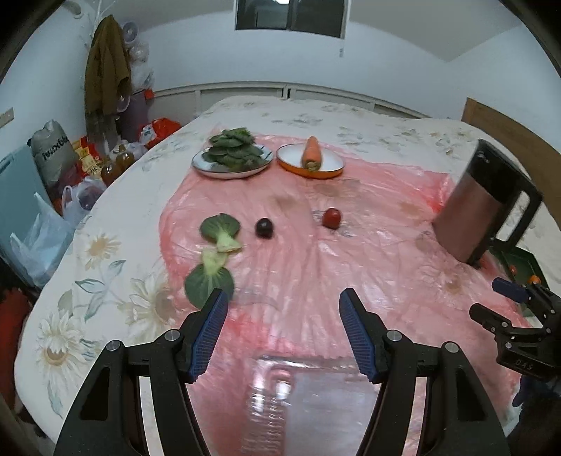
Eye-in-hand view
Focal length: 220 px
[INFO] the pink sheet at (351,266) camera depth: 29.1 centimeters
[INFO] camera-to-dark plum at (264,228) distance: 30.6 centimeters
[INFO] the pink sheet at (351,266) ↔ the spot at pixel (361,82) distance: 195.6 centimeters
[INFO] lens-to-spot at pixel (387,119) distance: 112.5 centimeters
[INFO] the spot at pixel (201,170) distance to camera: 41.9 centimeters
